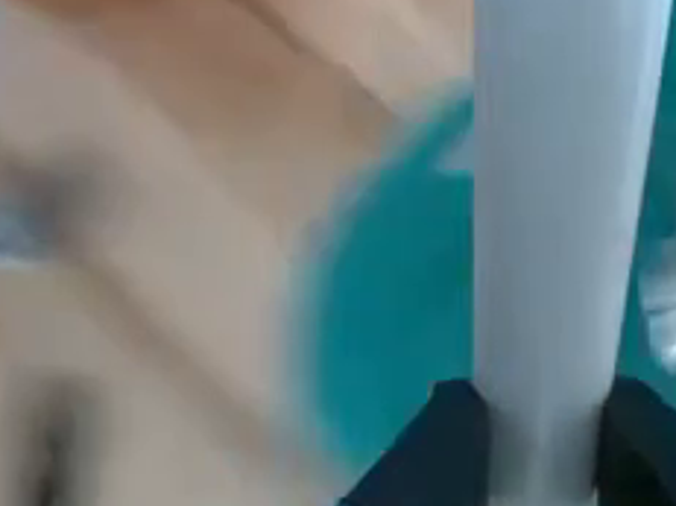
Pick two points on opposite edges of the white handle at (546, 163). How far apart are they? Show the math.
Actual size: about 1.5 cm
Endpoints: (475, 161), (645, 167)
Size in pixels = sqrt((645 - 475)^2 + (167 - 161)^2) = 170 px
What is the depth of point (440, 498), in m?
0.07
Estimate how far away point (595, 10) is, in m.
0.08
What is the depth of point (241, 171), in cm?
31.5
